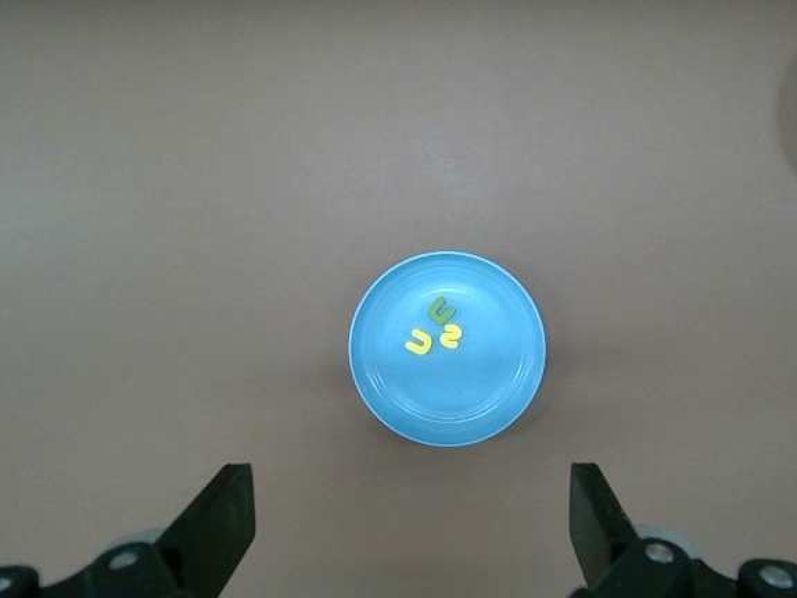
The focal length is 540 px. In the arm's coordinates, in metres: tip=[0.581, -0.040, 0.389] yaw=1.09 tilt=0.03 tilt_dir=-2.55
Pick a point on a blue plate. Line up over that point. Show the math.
Blue plate: pixel (448, 333)
Spot straight below the gripper: (449, 303)
Offset right in the image ≈ -0.001 m
Offset up in the image ≈ -0.030 m
Image right, in the arm's axes = (cos(yaw), sin(yaw)) = (cos(1.09), sin(1.09)) = (0.462, 0.887)
Image up, in the arm's axes = (-sin(yaw), cos(yaw)) = (-0.887, 0.462)
Move = offset right × image right + offset up × image up = -0.001 × (0.462, 0.887) + (-0.030) × (-0.887, 0.462) = (0.026, -0.015) m
Goal = tip + move = (0.581, -0.040) + (0.026, -0.015) = (0.607, -0.055) m
Length of the move = √(0.026² + (-0.015)²) = 0.030 m
Lined up before moving (within 0.02 m)? 0.030 ≥ 0.02, so no
